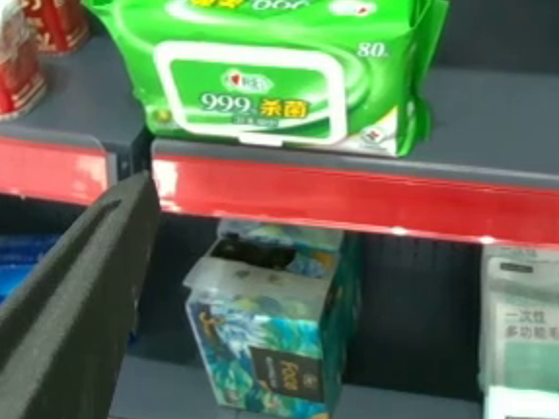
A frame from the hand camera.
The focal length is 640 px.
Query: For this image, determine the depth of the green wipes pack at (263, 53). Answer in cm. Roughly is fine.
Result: 37 cm.
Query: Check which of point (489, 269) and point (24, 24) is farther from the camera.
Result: Point (489, 269).
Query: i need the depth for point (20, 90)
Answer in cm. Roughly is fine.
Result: 46 cm.
